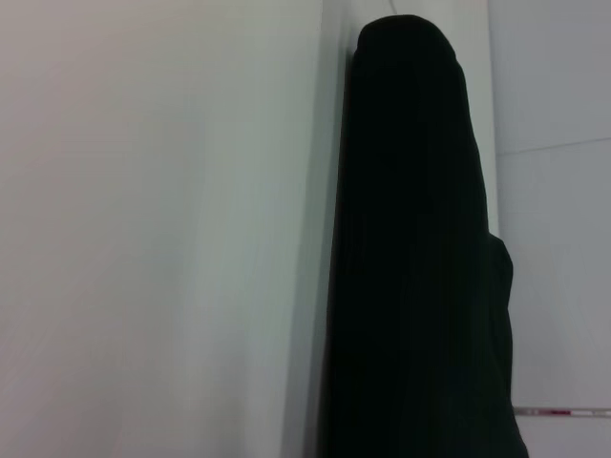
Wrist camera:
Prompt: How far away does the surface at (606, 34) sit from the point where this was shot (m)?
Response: 0.884 meters

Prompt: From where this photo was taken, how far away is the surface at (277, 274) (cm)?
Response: 20.4 centimeters

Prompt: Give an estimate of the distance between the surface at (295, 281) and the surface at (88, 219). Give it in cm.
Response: 10.2 centimeters

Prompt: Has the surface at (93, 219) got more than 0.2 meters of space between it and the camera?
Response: no

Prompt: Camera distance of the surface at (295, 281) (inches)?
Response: 8.5 inches

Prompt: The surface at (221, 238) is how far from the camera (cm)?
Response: 17.3 centimeters

